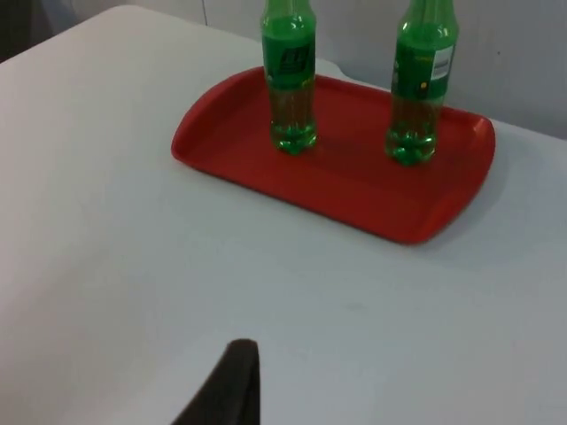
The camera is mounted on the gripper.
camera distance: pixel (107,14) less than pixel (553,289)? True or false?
false
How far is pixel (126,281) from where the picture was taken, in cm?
about 55.7 cm
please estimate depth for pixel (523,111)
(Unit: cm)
about 71.9 cm
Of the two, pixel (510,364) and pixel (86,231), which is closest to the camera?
pixel (510,364)
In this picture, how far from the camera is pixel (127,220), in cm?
about 62.2 cm
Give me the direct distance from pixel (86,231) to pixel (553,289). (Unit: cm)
about 49.0 cm
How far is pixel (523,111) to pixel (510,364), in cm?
about 39.0 cm
